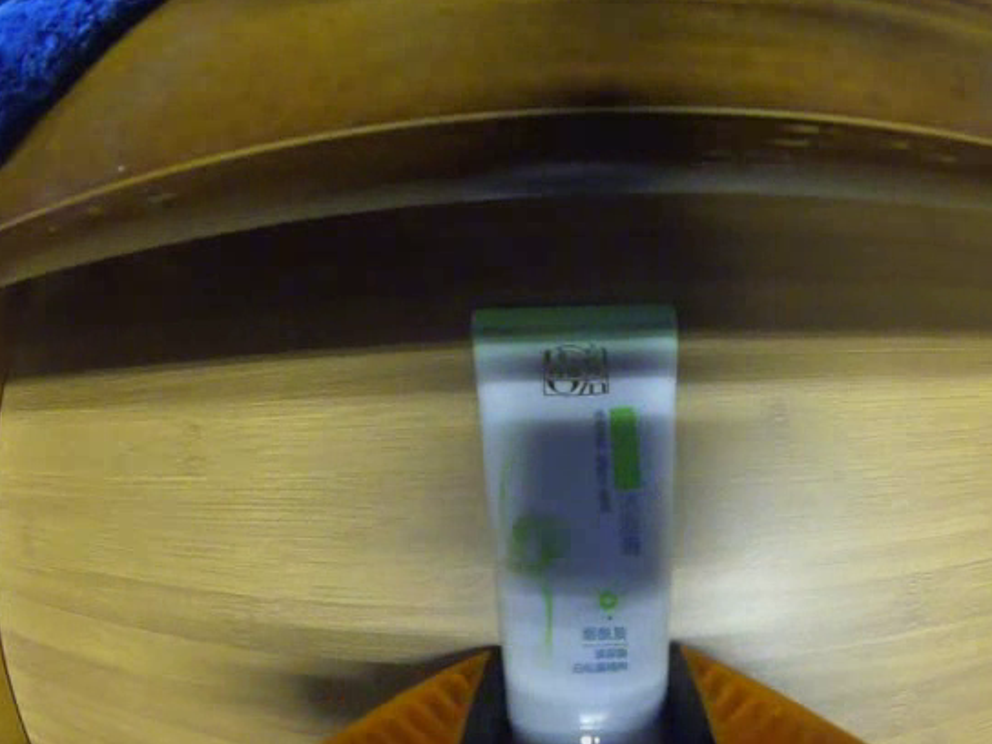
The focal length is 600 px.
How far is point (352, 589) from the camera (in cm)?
12.2
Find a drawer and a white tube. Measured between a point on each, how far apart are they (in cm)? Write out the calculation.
Drawer: at (170, 546), depth ≈ 12.2 cm
White tube: at (577, 524), depth ≈ 10.3 cm
Difference in the image plane ≈ 10.5 cm
Depth difference = 12.2 − 10.3 = 1.9 cm
Total distance = √(difference in the image plane² + depth difference²) = √(10.5² + 1.9²) = 10.7 cm
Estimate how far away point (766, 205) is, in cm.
12.8
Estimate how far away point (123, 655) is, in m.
0.12
